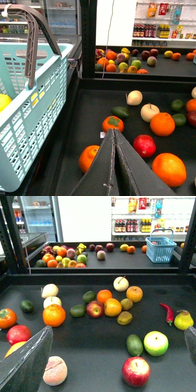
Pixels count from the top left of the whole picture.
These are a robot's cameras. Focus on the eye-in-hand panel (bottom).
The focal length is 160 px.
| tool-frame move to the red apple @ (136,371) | right by 8 cm / down by 34 cm / forward by 21 cm |
